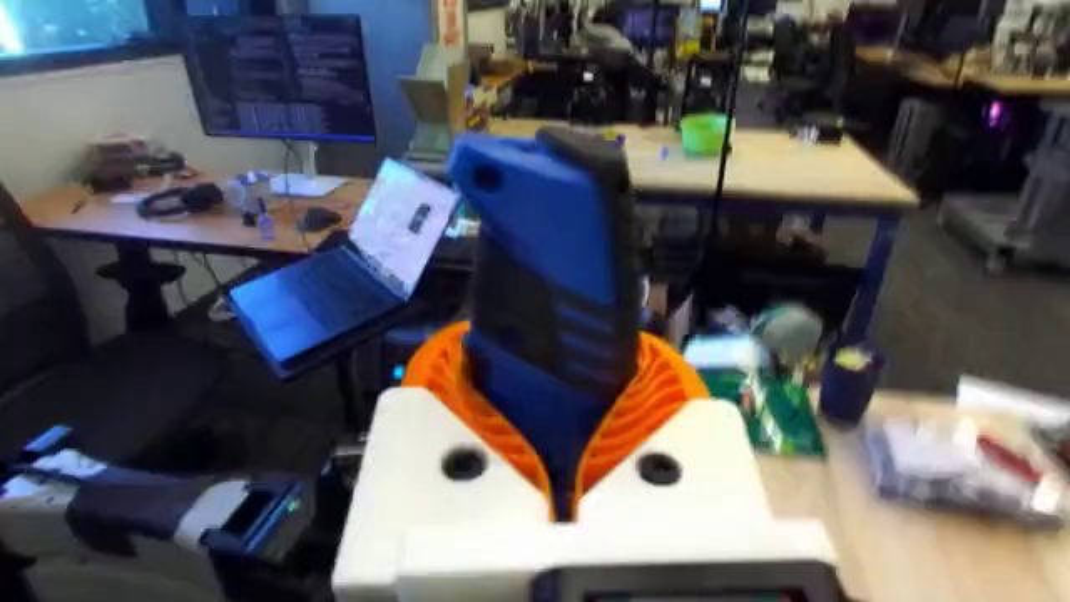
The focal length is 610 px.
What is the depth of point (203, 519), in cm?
41.3
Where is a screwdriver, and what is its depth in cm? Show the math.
Position in the image: (552, 285)
Edge pixels: (469, 332), (639, 317)
Apparent size = √((639 − 469)² + (332 − 317)²) = 171 px
Physical size ≈ 4.7 cm
Depth = focal length × physical size / apparent size = 610 × 4.7 / 171 = 16.8 cm
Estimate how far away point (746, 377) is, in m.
0.889
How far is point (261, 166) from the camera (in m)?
3.050
